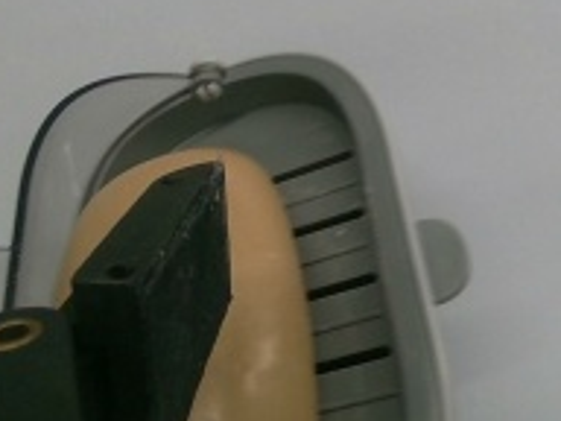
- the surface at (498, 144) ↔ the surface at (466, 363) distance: 7.7 cm
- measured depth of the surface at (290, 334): 12.6 cm
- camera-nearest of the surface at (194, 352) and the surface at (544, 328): the surface at (194, 352)
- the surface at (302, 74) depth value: 16.0 cm
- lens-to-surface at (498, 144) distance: 20.9 cm
